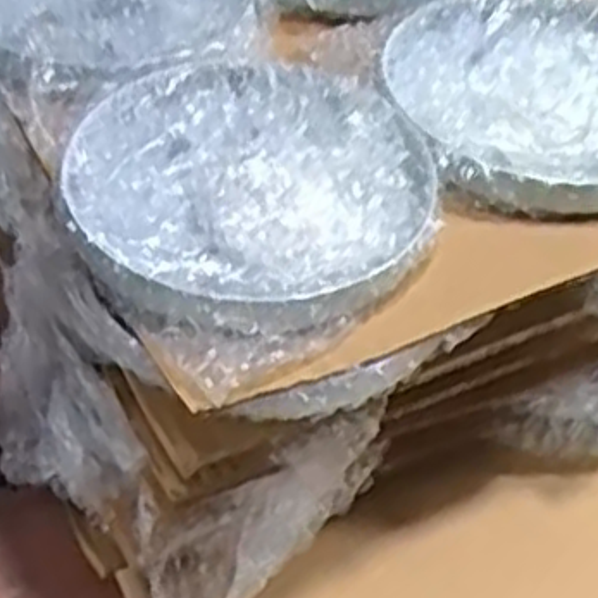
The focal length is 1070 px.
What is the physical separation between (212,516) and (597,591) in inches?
6.28

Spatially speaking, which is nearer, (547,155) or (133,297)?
(133,297)

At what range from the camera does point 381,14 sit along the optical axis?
0.48 metres

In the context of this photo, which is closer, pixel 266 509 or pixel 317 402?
pixel 317 402

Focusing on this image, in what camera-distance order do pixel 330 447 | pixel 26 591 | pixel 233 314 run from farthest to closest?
pixel 26 591
pixel 330 447
pixel 233 314

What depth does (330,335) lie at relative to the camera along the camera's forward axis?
35.8cm

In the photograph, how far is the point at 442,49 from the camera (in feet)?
1.50

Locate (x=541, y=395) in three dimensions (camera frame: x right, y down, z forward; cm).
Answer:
(10.0, 3.9, 45.0)

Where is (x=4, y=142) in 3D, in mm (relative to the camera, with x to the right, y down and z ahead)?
(-119, -63, 422)

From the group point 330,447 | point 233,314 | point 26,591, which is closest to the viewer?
point 233,314

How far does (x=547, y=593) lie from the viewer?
0.44 m

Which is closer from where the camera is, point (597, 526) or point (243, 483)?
point (243, 483)

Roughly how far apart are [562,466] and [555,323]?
0.311 ft

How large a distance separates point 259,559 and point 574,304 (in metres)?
0.15

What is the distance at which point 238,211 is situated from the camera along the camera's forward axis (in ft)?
1.24

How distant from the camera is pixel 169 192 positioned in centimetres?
39.6

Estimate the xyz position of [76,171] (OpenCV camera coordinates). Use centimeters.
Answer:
(-8.0, -4.6, 38.2)

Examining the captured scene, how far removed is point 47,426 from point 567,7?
29.1 cm

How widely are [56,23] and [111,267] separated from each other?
0.519 feet

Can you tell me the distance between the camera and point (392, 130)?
0.41 meters

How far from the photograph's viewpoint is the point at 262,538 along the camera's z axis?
39.3 cm

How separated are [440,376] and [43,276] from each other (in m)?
0.15

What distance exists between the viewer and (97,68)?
419 mm
